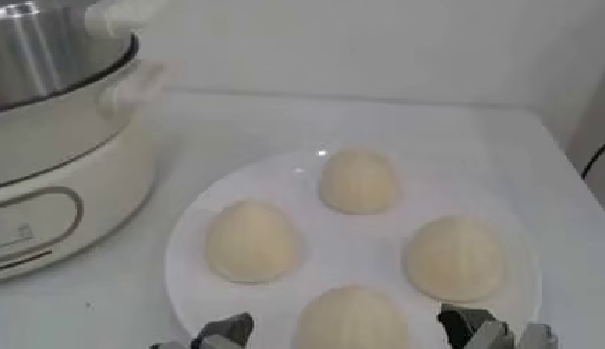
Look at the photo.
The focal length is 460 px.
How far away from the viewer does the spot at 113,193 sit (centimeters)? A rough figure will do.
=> 45 centimetres.
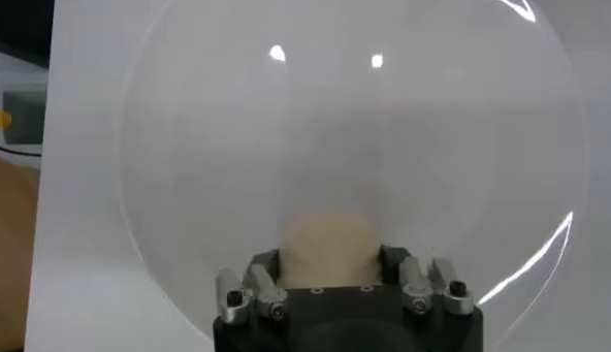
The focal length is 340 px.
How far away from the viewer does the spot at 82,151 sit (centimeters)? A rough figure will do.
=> 24 centimetres.
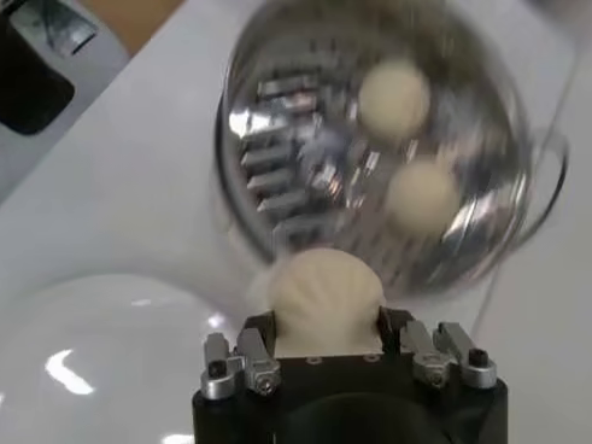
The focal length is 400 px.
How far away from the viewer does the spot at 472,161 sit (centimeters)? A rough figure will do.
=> 42 centimetres.
